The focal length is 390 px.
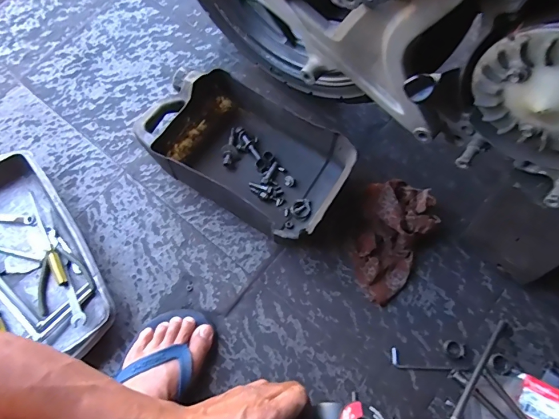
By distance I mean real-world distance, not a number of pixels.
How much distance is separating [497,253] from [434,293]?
10.4 centimetres

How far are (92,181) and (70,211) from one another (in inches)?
2.44

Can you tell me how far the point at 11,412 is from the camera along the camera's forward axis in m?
0.29

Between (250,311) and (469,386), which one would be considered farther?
(250,311)

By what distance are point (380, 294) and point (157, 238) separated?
0.36 metres

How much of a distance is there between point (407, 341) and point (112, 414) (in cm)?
42.1

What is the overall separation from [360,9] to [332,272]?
1.212 feet

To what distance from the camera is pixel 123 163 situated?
670mm

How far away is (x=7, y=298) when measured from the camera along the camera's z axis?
59.1 centimetres

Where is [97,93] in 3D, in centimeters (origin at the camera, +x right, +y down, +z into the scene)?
(-33.5, -21.3, 70.7)

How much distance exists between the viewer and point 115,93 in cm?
71.1

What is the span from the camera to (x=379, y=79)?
0.46 metres

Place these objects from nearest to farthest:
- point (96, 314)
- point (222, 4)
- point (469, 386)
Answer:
point (469, 386)
point (96, 314)
point (222, 4)

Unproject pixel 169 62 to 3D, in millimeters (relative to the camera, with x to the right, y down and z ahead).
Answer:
(-209, -279, 735)

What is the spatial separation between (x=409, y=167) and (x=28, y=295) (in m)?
0.65

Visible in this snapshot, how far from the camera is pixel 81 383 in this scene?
32.5 centimetres

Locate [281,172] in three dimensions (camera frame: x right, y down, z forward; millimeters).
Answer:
(3, -63, 665)

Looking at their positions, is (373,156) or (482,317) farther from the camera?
(373,156)

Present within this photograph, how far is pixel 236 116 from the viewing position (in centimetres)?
68.5

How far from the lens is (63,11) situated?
77.2cm

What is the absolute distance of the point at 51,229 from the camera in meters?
0.62

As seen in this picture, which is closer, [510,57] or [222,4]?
[510,57]

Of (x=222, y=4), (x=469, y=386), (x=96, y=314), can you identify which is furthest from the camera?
(x=222, y=4)
